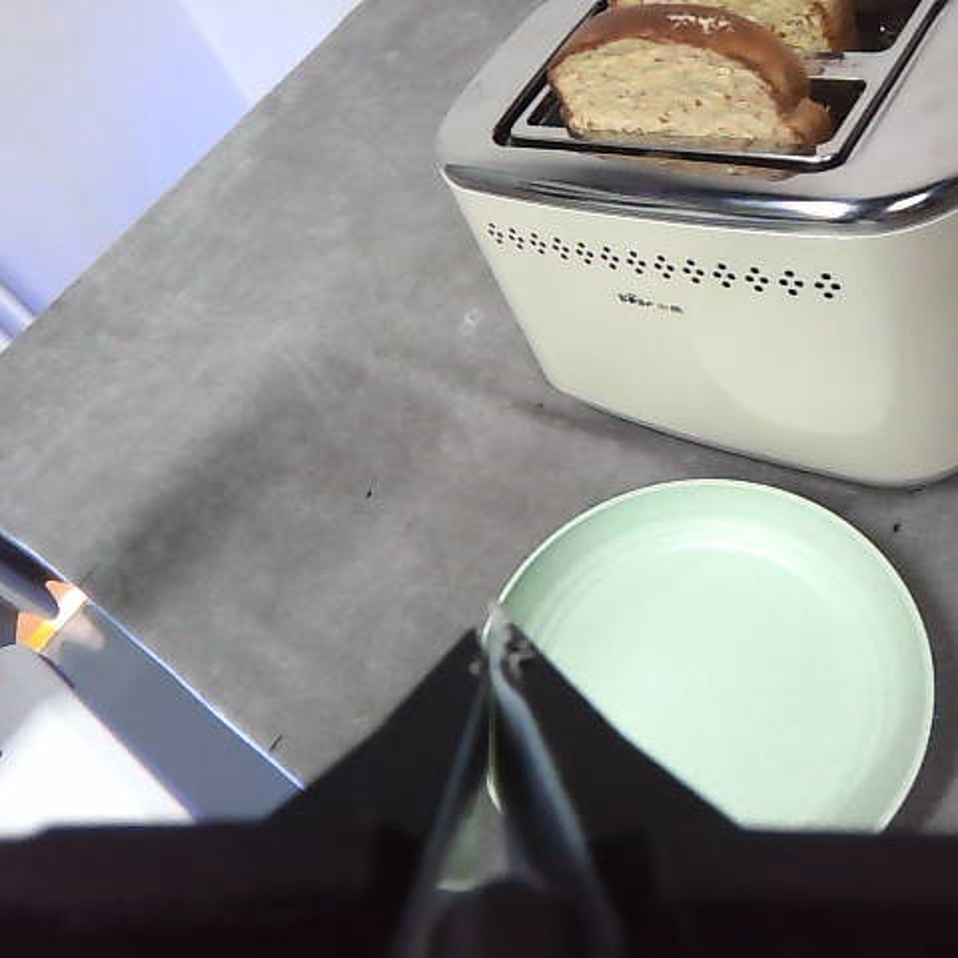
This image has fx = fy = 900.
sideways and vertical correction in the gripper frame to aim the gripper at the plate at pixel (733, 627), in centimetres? Move the gripper 11.2 cm to the right and 14.5 cm down.
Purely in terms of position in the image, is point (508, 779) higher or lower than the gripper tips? Point (508, 779) is lower in the image.
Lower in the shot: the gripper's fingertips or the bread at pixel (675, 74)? In the shot, the gripper's fingertips appear lower than the bread at pixel (675, 74).
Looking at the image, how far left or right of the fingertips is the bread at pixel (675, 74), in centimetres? It comes to 6.7 cm to the right.
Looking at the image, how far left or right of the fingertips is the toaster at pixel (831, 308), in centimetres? It comes to 12.7 cm to the right.
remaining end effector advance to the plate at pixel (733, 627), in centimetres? 25.0 cm from the fingertips.
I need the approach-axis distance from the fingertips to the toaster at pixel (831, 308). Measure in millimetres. Around 224 mm to go.
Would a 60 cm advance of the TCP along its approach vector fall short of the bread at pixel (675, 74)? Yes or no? no
